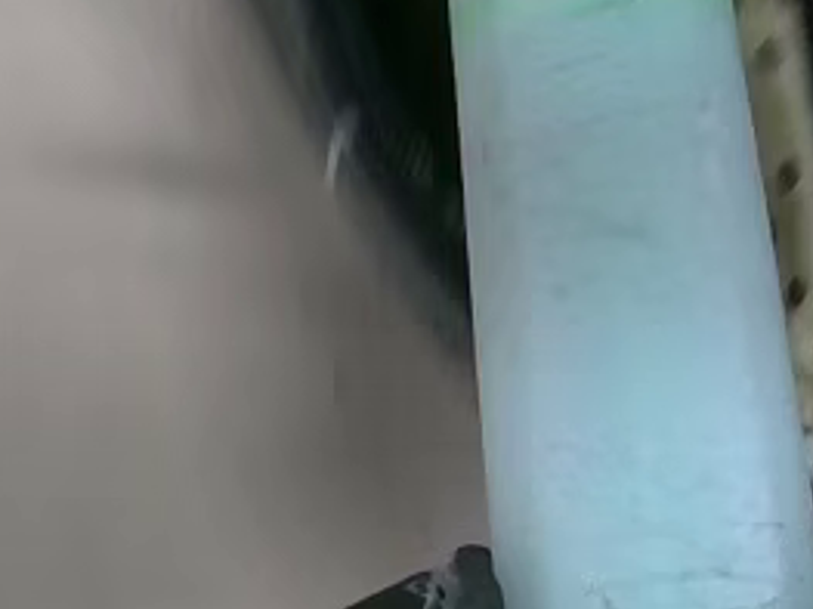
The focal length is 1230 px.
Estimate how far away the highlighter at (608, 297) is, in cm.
9.6
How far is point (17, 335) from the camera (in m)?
0.195
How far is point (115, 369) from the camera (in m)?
0.204
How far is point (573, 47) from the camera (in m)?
0.099
